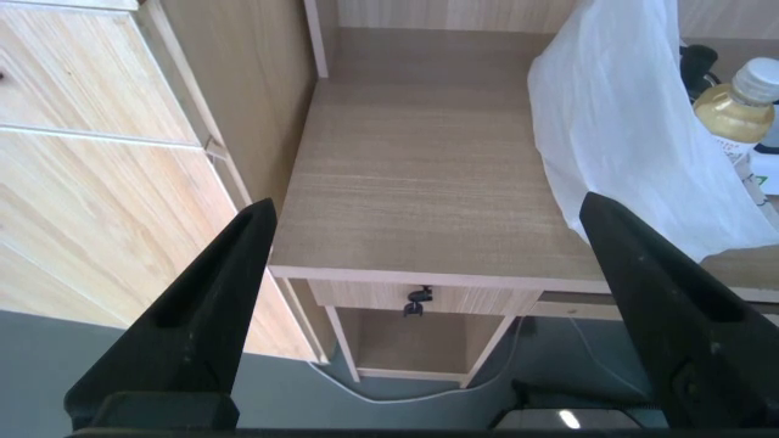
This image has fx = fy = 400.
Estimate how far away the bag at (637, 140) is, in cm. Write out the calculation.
Physical size: about 15.7 cm
Endpoints: (548, 180), (695, 115)
Apparent size = sqrt((695 - 548)^2 + (180 - 115)^2) = 161 px
Depth = focal length * physical size / apparent size = 400 * 15.7 / 161 = 39.0 cm
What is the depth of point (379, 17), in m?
0.655
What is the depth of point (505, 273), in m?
0.414
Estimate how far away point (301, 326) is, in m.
0.770
